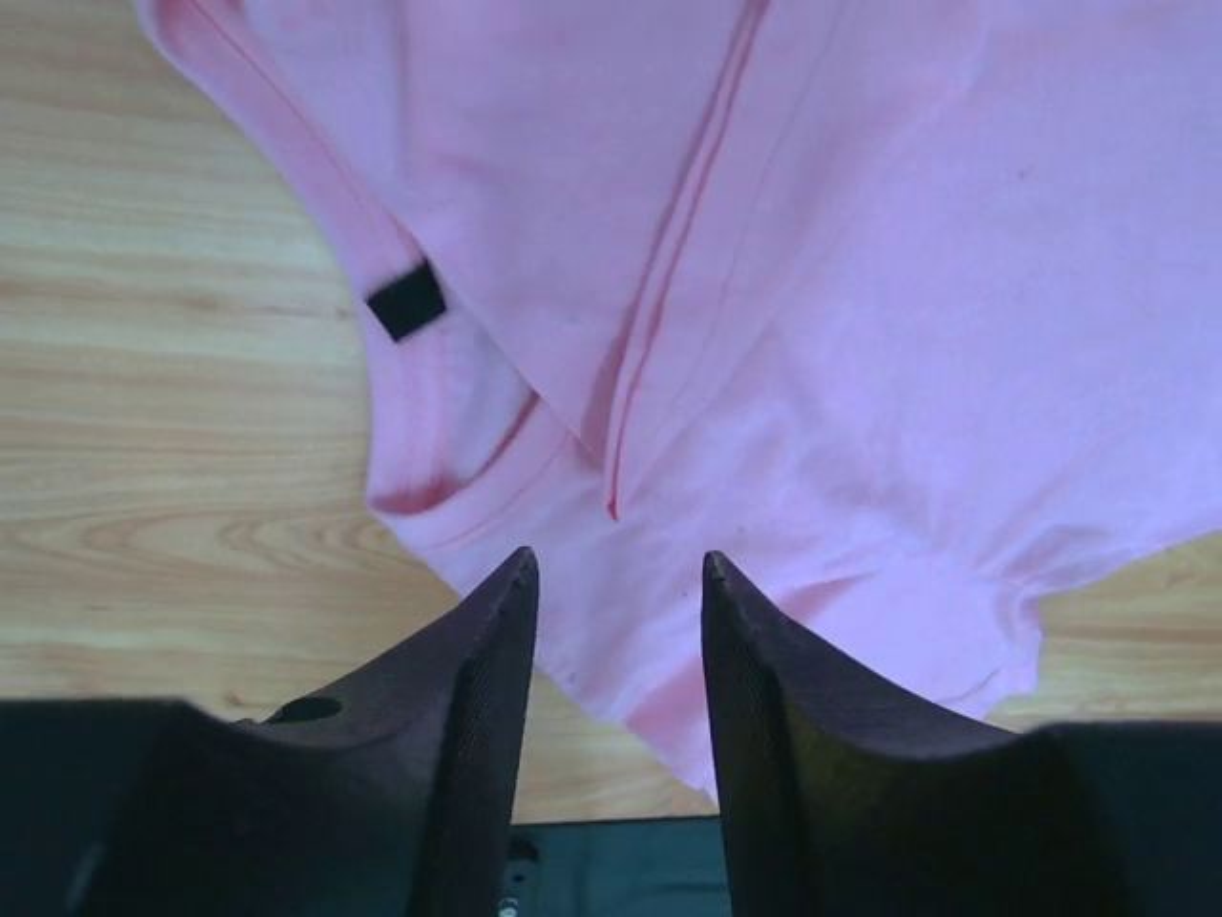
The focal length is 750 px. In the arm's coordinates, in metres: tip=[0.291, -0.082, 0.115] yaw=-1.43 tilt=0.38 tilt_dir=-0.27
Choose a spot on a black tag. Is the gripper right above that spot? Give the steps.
Black tag: at (409, 300)
Going straight down, the gripper lands at: (569, 368)
Offset right in the picture ≈ -0.047 m
Offset up in the picture ≈ 0.026 m
Picture right, in the arm's axes = (cos(yaw), sin(yaw)) = (cos(-1.43), sin(-1.43)) = (0.140, -0.990)
Picture up, in the arm's axes = (-sin(yaw), cos(yaw)) = (0.990, 0.140)
Move = offset right × picture right + offset up × picture up = -0.047 × (0.140, -0.990) + 0.026 × (0.990, 0.140) = (0.019, 0.050) m
Goal = tip + move = (0.291, -0.082) + (0.019, 0.050) = (0.310, -0.032) m
Length of the move = √(0.019² + 0.050²) = 0.053 m
Lined up (within 0.02 m)? 0.053 ≥ 0.02, so no
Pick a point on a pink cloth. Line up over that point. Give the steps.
Pink cloth: at (833, 295)
Going straight down, the gripper lands at: (569, 368)
Offset right in the picture ≈ 0.086 m
Offset up in the picture ≈ 0.021 m
Picture right, in the arm's axes = (cos(yaw), sin(yaw)) = (cos(-1.43), sin(-1.43)) = (0.140, -0.990)
Picture up, in the arm's axes = (-sin(yaw), cos(yaw)) = (0.990, 0.140)
Move = offset right × picture right + offset up × picture up = 0.086 × (0.140, -0.990) + 0.021 × (0.990, 0.140) = (0.033, -0.082) m
Goal = tip + move = (0.291, -0.082) + (0.033, -0.082) = (0.324, -0.164) m
Length of the move = √(0.033² + (-0.082)²) = 0.088 m
Lined up before the move (within 0.02 m)? 0.088 ≥ 0.02, so no
